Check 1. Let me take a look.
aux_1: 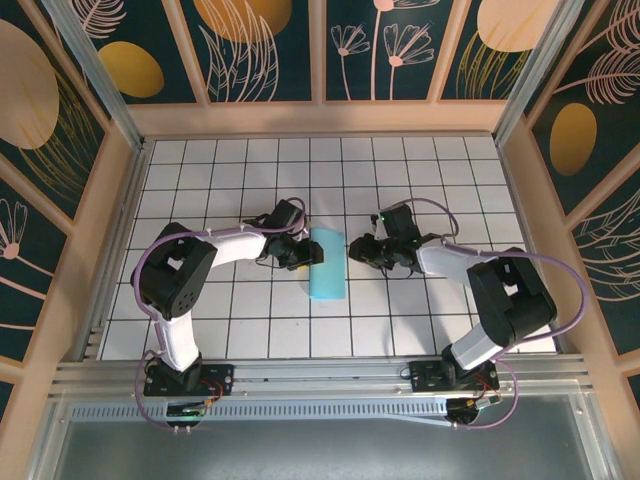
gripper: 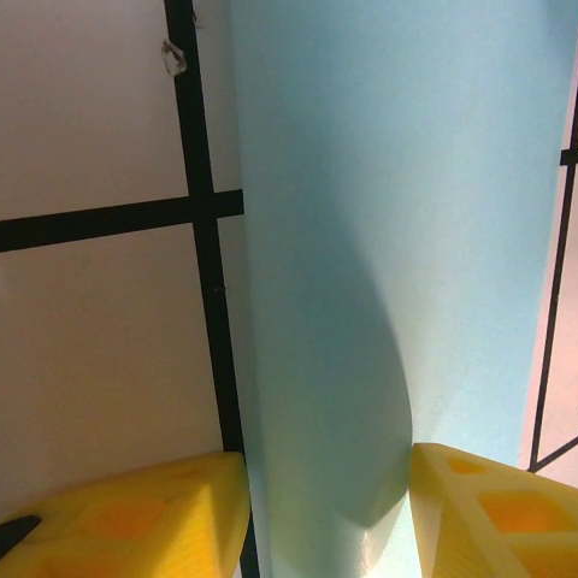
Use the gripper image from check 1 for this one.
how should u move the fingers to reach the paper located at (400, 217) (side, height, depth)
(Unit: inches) Right by 0.6 inches, up by 1.7 inches, forward by 0.9 inches
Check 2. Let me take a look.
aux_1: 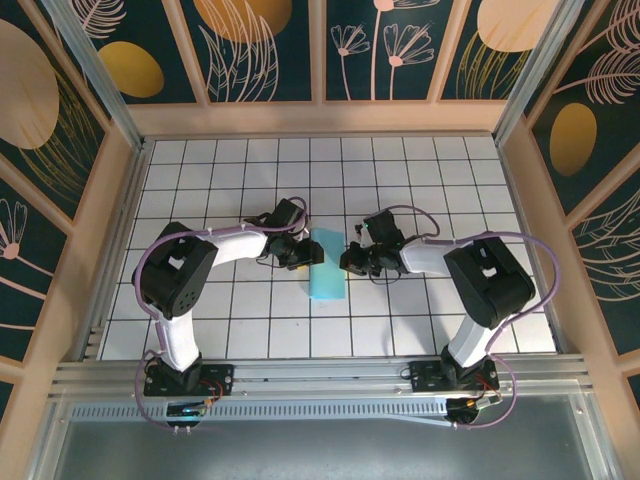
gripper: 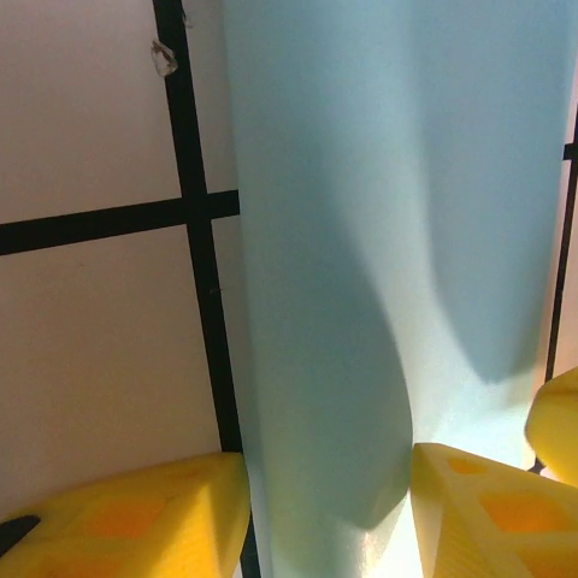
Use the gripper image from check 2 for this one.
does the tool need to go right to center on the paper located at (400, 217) Yes
